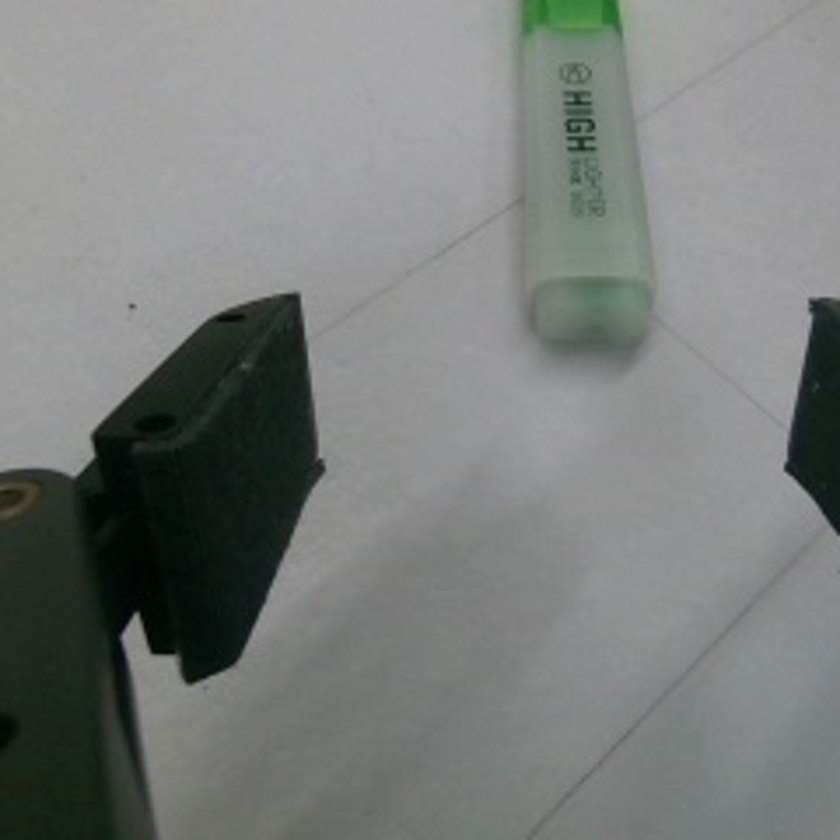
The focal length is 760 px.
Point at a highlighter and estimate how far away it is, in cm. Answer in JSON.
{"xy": [586, 194], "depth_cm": 15.4}
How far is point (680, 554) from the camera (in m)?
0.13
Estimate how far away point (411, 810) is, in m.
0.11
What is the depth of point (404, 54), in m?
0.19
